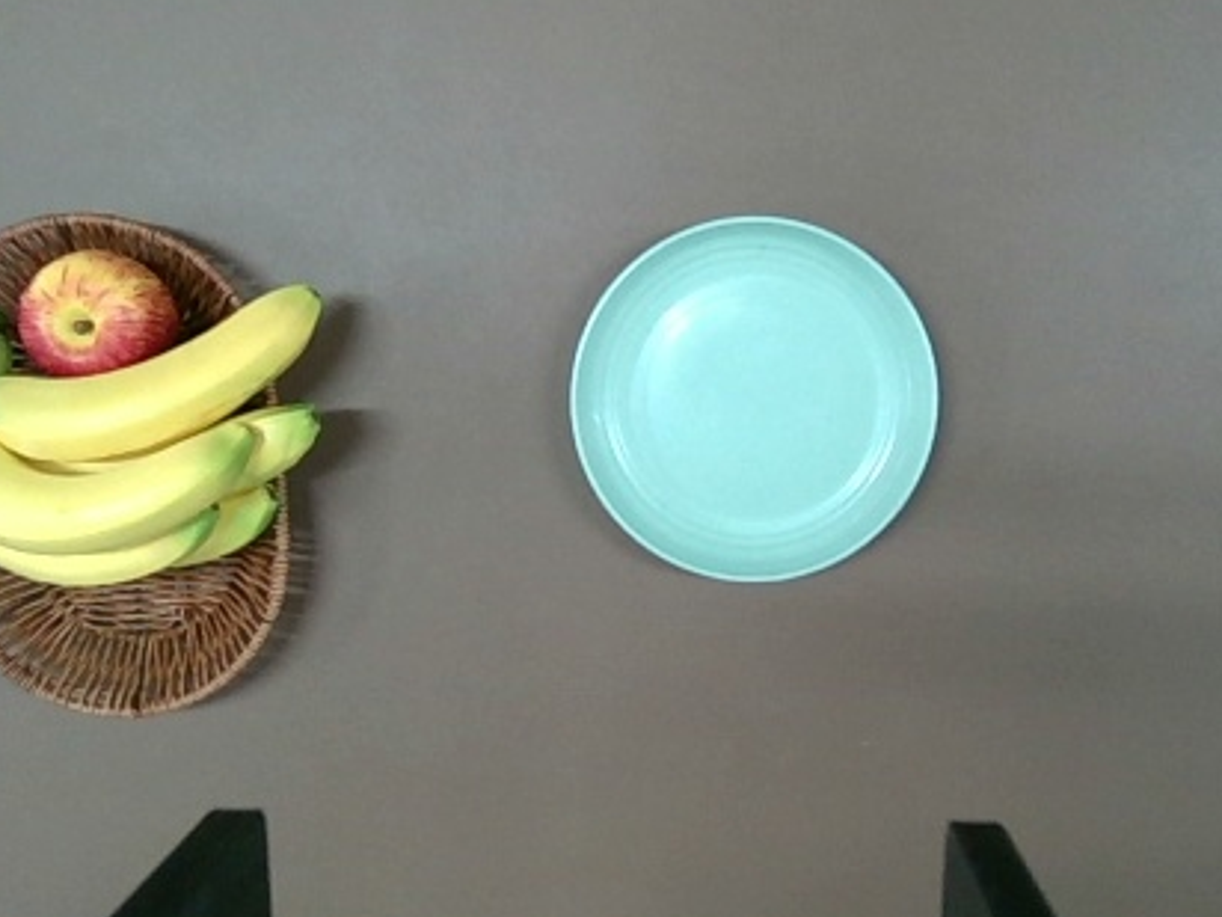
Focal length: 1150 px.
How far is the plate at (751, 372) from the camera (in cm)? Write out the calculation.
Actual size ≈ 19.8 cm
Edge pixels: (570, 399), (935, 399)
Size in the image = 935 - 570 = 365 px
Distance from the camera = focal length · actual size / size in the image = 1150 · 19.8 / 365 = 62.4 cm
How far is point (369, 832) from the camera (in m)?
0.685
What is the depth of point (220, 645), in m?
0.649
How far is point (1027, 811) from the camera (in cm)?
67.1
